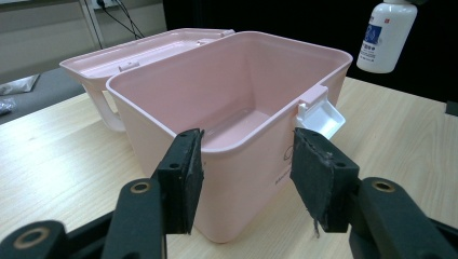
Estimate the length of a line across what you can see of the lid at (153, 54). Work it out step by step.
Actual size ~ 21.6 cm
Edge pixels: (73, 77), (233, 32)
Size in the image = sqrt((233 - 73)**2 + (77 - 32)**2) = 166 px
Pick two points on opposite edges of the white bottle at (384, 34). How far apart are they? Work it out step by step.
Actual size ~ 3.1 cm
Edge pixels: (368, 28), (404, 43)
Size in the image = sqrt((404 - 368)**2 + (43 - 28)**2) = 39 px
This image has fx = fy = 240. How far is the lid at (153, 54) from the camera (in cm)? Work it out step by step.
Distance from the camera = focal length * actual size / size in the image = 240 * 21.6 / 166 = 31.2 cm
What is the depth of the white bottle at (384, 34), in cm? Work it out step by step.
Distance from the camera = focal length * actual size / size in the image = 240 * 3.1 / 39 = 19.1 cm
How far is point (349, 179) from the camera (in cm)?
7.0
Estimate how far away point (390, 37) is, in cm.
19.0
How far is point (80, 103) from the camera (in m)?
0.434
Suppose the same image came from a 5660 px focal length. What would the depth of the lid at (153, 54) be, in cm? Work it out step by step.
Distance from the camera = focal length * actual size / size in the image = 5660 * 21.6 / 166 = 736.5 cm
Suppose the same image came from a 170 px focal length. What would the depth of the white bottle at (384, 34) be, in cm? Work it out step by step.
Distance from the camera = focal length * actual size / size in the image = 170 * 3.1 / 39 = 13.5 cm
